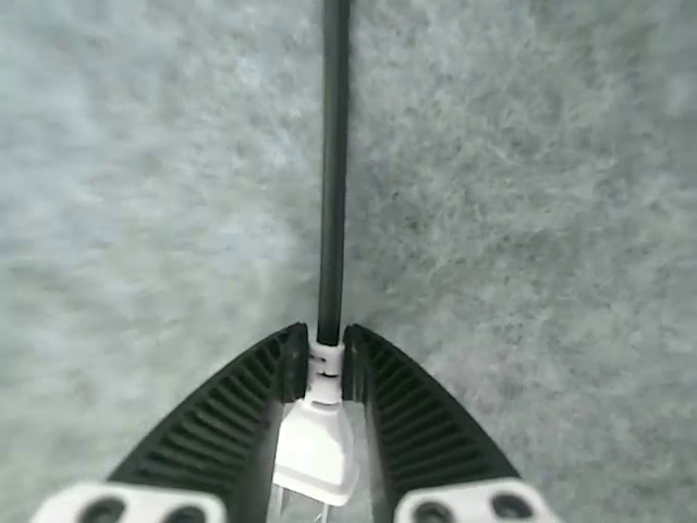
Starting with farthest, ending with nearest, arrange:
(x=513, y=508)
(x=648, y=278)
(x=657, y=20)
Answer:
(x=648, y=278) > (x=657, y=20) > (x=513, y=508)

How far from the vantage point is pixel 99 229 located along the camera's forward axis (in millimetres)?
123

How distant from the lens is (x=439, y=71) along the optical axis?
0.11 meters

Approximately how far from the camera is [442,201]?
0.12 metres

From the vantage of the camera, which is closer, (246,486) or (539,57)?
(246,486)

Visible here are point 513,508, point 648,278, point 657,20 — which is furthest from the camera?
point 648,278

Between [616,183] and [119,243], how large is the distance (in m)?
0.12

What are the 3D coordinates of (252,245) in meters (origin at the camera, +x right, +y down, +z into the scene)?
(-0.027, -0.004, 0.124)

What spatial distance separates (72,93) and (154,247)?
39 millimetres

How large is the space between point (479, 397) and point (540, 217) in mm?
54

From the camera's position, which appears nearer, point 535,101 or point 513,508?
point 513,508

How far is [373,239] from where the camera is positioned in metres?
0.12

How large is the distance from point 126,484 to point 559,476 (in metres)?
0.12

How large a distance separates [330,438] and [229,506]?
0.06 meters

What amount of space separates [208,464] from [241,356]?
0.094ft

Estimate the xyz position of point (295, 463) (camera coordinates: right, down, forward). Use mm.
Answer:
(-17, 54, 132)

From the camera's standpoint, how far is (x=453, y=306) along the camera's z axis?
0.13 meters

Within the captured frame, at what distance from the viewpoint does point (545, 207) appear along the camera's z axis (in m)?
0.12

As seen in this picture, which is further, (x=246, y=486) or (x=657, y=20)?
(x=657, y=20)

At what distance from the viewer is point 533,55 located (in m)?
0.11

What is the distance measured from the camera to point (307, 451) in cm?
13.0

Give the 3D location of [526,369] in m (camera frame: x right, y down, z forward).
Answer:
(0.046, 0.030, 0.135)

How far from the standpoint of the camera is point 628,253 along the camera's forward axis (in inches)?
4.83
